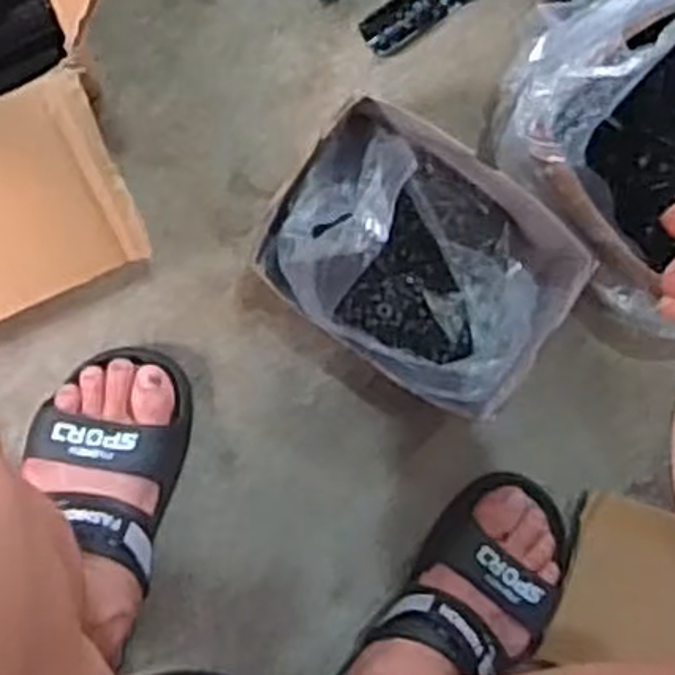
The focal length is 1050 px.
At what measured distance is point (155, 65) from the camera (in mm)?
775

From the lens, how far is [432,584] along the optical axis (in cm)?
76.9

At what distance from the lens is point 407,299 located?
0.785m

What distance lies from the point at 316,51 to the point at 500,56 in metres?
0.138

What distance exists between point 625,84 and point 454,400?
238mm

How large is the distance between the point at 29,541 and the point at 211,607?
40.9cm

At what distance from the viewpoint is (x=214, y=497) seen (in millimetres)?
808

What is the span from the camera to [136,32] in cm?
77.0

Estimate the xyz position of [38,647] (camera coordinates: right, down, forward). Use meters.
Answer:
(-0.123, 0.128, 0.438)

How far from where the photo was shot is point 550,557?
79.5 centimetres

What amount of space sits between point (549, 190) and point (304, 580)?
13.66 inches

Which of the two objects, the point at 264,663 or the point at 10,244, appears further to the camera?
the point at 264,663

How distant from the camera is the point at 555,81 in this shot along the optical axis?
2.279ft

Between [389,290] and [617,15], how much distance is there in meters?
0.249

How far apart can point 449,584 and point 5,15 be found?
493 millimetres

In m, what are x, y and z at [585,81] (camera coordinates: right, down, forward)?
(0.162, -0.167, 0.679)

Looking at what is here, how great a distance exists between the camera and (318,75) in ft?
2.576

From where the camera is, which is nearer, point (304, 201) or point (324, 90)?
point (304, 201)

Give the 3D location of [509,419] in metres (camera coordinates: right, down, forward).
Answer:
(0.137, 0.065, 0.841)

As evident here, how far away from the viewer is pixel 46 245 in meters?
0.693

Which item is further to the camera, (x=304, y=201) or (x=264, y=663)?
(x=264, y=663)
